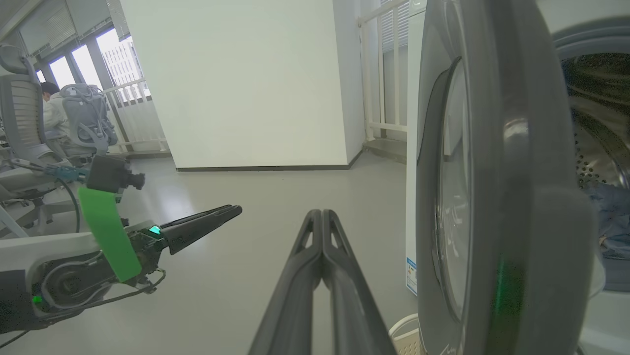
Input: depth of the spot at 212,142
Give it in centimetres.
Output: 213.3 centimetres.
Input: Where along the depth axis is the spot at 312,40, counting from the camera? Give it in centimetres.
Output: Around 156.4 centimetres.
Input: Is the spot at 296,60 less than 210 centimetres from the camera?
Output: Yes.
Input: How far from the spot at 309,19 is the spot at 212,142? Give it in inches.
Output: I get 50.2 inches.
